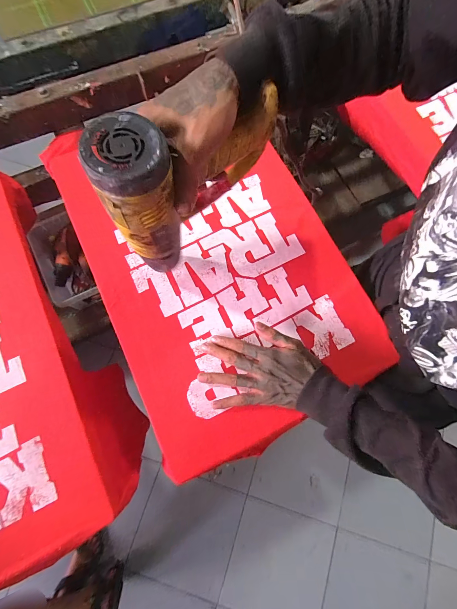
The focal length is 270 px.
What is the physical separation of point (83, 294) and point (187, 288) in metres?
0.666

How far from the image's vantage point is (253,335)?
437mm

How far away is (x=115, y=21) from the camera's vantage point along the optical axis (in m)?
0.538

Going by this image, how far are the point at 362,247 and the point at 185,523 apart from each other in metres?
1.462

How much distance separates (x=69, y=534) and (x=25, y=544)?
52 mm

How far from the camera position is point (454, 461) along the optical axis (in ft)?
0.959

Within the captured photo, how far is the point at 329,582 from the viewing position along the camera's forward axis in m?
1.079

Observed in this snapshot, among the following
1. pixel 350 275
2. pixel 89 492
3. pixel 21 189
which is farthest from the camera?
pixel 21 189

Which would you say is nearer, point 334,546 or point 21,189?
point 21,189

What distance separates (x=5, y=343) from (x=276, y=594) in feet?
4.482

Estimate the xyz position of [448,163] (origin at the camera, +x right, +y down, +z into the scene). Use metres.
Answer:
(0.243, -0.156, 0.300)

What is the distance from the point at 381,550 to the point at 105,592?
1.031 m

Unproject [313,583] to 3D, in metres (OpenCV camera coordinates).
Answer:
(0.337, 1.109, 1.075)

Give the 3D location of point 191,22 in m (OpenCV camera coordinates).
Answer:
(-0.079, -0.597, 0.572)

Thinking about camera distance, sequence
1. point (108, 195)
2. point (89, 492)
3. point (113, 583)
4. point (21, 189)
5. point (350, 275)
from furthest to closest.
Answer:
point (113, 583) > point (21, 189) > point (350, 275) > point (89, 492) > point (108, 195)

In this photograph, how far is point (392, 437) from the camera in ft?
1.087

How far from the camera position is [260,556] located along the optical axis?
1.114 metres

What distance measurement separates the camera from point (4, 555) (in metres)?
0.338

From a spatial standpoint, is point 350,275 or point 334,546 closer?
point 350,275

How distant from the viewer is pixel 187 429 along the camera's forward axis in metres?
0.402

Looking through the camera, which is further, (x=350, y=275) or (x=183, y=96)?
(x=350, y=275)

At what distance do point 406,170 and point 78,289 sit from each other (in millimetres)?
1044

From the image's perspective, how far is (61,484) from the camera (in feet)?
1.219
